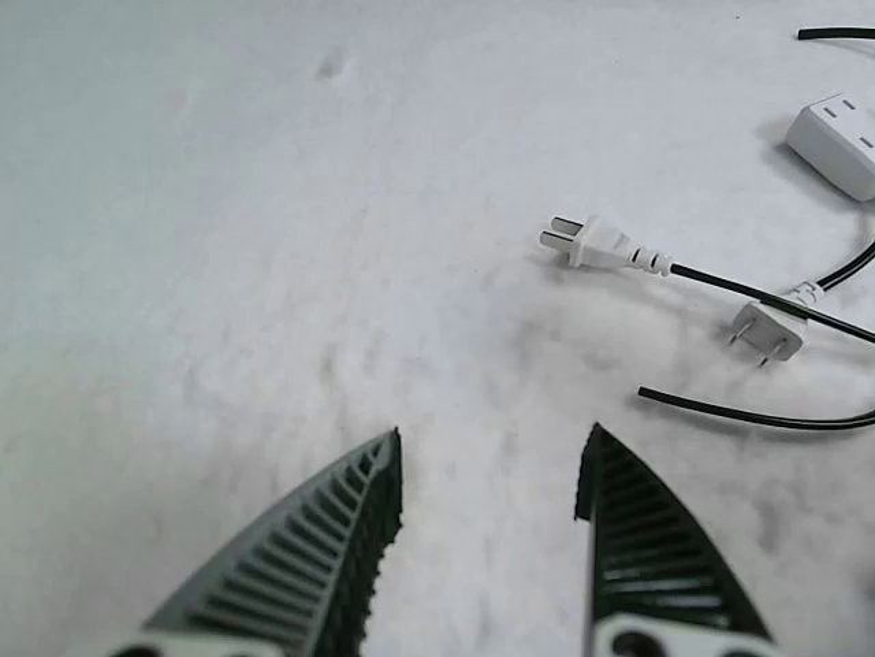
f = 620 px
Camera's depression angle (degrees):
56
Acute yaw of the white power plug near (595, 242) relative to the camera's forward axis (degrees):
60
